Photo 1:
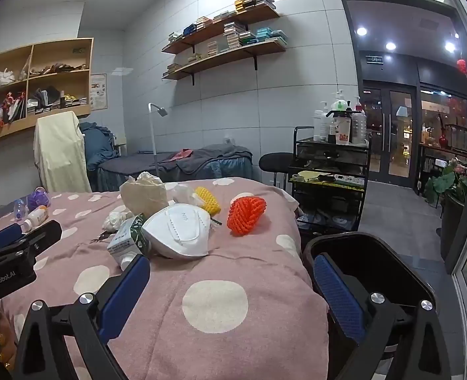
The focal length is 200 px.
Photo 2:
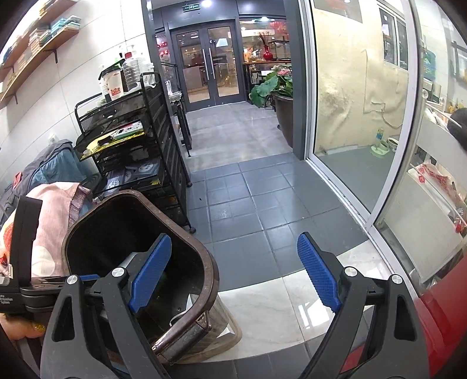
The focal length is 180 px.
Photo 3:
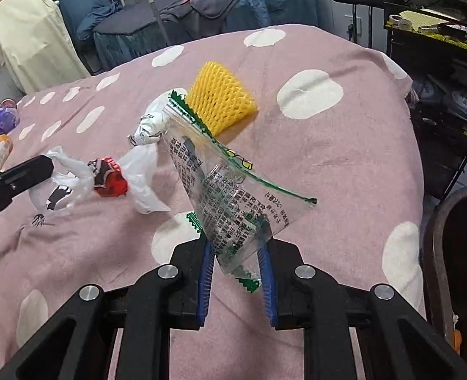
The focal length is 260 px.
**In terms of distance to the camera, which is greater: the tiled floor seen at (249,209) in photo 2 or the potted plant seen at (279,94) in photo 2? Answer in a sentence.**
When the tiled floor seen at (249,209) in photo 2 and the potted plant seen at (279,94) in photo 2 are compared by camera distance, the farther is the potted plant.

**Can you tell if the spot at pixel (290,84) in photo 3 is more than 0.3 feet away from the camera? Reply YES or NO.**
YES

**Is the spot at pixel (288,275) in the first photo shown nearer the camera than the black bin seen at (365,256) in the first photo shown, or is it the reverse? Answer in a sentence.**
Of the spot at pixel (288,275) in the first photo shown and the black bin seen at (365,256) in the first photo shown, the camera is closer to the spot at pixel (288,275) in the first photo shown.

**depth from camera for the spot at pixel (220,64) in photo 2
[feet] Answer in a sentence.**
The camera sees the spot at pixel (220,64) in photo 2 at a depth of 11.1 feet.

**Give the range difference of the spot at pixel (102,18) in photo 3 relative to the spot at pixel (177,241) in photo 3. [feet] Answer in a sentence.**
The spot at pixel (102,18) in photo 3 is farther from the camera than the spot at pixel (177,241) in photo 3 by 4.6 feet.

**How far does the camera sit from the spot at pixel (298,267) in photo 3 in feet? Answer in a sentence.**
The camera is separated from the spot at pixel (298,267) in photo 3 by 0.3 feet.

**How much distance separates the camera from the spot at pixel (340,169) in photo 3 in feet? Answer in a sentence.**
The photo places the spot at pixel (340,169) in photo 3 at a depth of 0.6 feet.

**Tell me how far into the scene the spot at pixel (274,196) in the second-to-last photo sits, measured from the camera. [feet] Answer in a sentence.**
From where the picture was taken, the spot at pixel (274,196) in the second-to-last photo is about 4.0 feet away.

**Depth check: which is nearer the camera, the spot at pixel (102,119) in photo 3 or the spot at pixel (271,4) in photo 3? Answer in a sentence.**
Between the spot at pixel (271,4) in photo 3 and the spot at pixel (102,119) in photo 3, the nearer to the camera turns out to be the spot at pixel (102,119) in photo 3.

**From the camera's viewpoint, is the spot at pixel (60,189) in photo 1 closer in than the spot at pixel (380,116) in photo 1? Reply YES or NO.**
YES

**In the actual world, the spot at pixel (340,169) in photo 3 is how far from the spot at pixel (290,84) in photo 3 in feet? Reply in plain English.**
Straight-line distance, the spot at pixel (340,169) in photo 3 to the spot at pixel (290,84) in photo 3: 0.4 feet.

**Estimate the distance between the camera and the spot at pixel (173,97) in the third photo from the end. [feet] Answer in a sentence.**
From the lens, the spot at pixel (173,97) in the third photo from the end is about 6.4 feet away.

